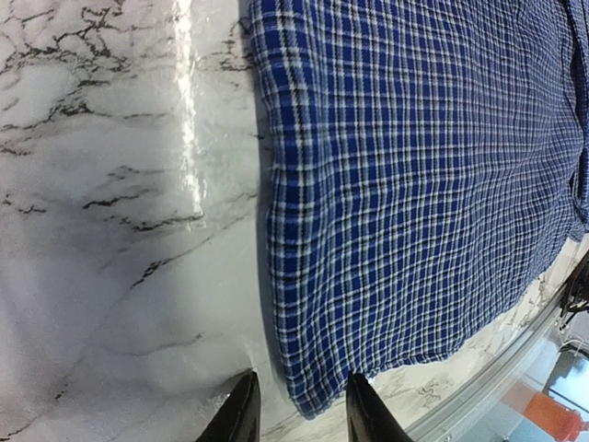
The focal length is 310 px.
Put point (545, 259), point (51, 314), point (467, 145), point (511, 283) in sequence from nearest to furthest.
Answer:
point (51, 314)
point (467, 145)
point (511, 283)
point (545, 259)

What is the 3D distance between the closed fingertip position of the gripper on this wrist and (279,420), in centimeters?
3.0

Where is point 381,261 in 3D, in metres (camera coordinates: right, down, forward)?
(0.028, 0.012, 0.104)

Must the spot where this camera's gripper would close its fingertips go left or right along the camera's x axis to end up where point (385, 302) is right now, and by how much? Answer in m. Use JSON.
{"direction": "right", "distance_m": 0.031}

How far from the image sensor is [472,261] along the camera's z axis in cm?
13.6

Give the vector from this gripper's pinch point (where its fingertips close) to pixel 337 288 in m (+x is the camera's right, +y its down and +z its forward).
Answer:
(0.011, -0.034, 0.004)

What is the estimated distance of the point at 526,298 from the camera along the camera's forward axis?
0.706 ft

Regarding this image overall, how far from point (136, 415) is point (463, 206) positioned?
14.8cm

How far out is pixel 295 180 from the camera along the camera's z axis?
0.237 ft

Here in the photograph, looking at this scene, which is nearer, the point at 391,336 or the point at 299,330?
the point at 299,330

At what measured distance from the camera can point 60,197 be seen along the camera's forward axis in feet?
0.185

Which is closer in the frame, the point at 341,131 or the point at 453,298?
the point at 341,131

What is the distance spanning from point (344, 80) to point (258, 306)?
6.9 centimetres

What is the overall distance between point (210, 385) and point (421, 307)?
0.092 meters

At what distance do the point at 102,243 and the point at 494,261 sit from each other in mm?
177

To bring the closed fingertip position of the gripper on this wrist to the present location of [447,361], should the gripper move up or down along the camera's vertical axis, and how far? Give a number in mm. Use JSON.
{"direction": "down", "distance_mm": 28}

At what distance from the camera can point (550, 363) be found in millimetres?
489

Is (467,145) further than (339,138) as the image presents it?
Yes

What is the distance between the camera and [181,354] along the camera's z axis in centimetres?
8.1

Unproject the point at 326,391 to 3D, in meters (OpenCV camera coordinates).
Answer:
(0.009, 0.060, 0.102)

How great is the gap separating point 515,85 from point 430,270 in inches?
4.34

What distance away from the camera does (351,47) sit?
7.7 cm

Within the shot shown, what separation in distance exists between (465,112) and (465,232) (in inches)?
2.08

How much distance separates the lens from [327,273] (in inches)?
3.61

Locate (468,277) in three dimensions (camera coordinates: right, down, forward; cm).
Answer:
(8.3, 2.5, 13.6)

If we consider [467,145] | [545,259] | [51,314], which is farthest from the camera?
[545,259]

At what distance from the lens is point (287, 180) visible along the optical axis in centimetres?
7.3
